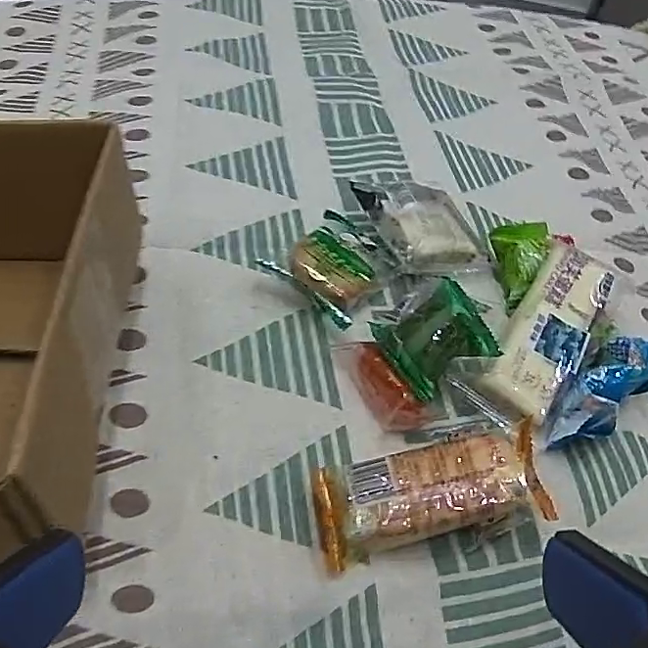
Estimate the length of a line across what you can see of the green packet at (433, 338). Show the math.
Actual size ≈ 5.3 cm
Edge pixels: (393, 366), (479, 308)
Size in pixels = √((479 - 393)² + (366 - 308)²) = 104 px
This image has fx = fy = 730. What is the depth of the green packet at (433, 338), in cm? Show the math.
Distance from the camera = focal length × actual size / size in pixels = 730 × 5.3 / 104 = 37.2 cm
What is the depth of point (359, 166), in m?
0.497
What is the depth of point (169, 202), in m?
0.445
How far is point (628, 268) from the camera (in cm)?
46.6
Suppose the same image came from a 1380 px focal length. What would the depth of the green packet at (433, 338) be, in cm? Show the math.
Distance from the camera = focal length × actual size / size in pixels = 1380 × 5.3 / 104 = 70.3 cm
